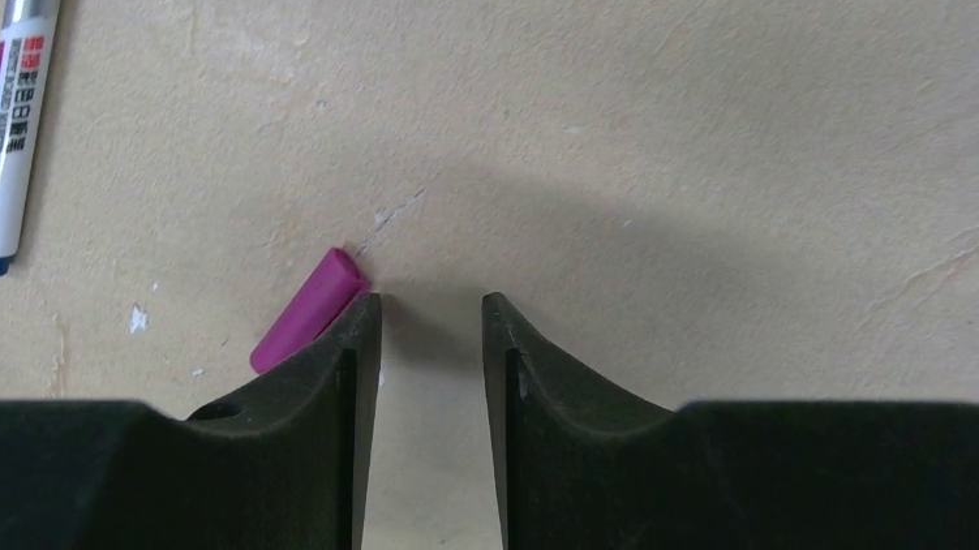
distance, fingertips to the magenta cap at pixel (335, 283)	0.026 meters
